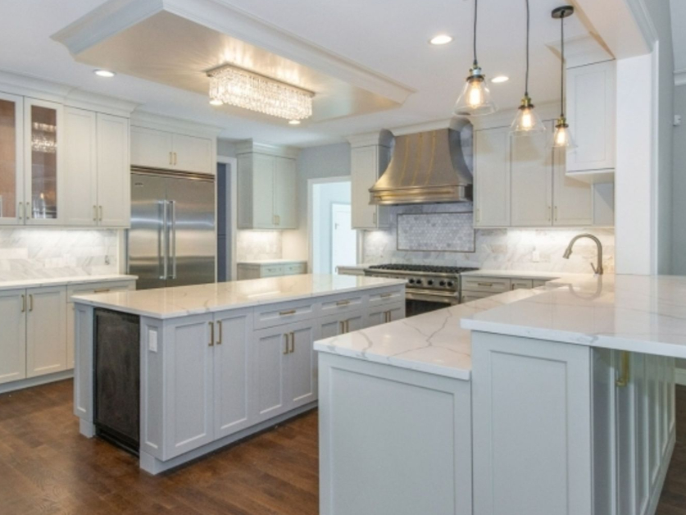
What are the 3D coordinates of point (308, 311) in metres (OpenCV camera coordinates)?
(-0.24, 0.35, 3.43)

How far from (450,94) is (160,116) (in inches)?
113

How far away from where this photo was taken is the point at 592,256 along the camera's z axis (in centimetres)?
516

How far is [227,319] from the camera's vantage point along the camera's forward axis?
2.87 meters

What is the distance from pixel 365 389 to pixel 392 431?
0.16 metres

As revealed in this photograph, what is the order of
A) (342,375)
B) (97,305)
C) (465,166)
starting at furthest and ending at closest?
1. (465,166)
2. (97,305)
3. (342,375)

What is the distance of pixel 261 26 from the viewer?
2.87 m

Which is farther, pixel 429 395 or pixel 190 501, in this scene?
pixel 190 501

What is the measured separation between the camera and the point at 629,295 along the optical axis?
2.19 meters

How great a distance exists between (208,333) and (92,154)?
8.61 ft

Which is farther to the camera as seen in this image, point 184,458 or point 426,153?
point 426,153

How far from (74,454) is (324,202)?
5547 millimetres

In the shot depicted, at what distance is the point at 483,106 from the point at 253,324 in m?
1.73

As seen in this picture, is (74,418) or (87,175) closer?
(74,418)

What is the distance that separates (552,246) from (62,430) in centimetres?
459

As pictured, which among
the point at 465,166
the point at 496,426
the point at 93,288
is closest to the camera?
the point at 496,426

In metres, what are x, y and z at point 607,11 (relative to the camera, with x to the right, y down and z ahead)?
(1.17, -1.10, 2.38)

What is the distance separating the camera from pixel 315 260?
7.35 metres

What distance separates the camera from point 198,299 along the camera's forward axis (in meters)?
2.95

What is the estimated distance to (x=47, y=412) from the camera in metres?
3.47

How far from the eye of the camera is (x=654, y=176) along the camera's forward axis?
10.0 ft

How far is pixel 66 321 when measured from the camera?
4140 mm

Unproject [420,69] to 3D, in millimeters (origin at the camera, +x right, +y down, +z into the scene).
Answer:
(563, -1405, 3842)
